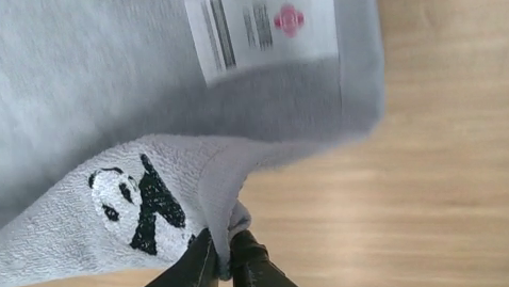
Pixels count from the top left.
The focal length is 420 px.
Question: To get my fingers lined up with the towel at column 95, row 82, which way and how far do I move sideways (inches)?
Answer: Left by 2.2 inches

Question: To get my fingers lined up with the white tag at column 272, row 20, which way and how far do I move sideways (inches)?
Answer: Right by 0.6 inches

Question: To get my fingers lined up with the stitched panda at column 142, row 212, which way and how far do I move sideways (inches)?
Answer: Left by 1.3 inches

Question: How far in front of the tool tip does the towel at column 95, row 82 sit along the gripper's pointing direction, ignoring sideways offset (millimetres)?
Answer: 65 millimetres

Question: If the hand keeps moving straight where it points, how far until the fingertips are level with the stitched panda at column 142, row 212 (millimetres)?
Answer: 13 millimetres

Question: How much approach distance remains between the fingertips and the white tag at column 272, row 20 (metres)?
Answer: 0.055 metres

